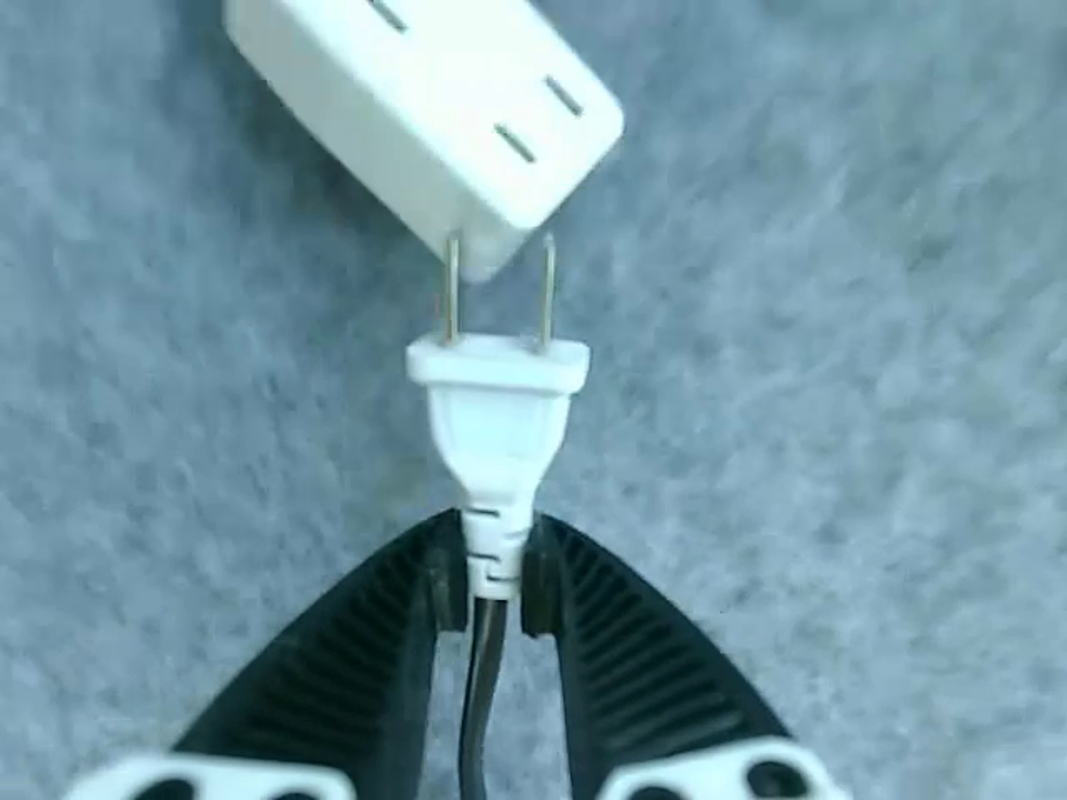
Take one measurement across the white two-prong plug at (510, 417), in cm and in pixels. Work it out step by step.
Real size ≈ 2.1 cm
Endpoints: (428, 391), (564, 434)
Size in pixels = √((564 - 428)² + (434 - 391)²) = 143 px
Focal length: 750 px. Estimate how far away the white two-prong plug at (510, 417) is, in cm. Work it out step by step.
Distance from the camera = focal length · real size / size in pixels = 750 · 2.1 / 143 = 11.0 cm
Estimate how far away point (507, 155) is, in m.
0.101
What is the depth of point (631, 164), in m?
0.123
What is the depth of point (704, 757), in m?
0.078
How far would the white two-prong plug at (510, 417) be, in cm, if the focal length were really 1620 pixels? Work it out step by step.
Distance from the camera = focal length · real size / size in pixels = 1620 · 2.1 / 143 = 23.8 cm
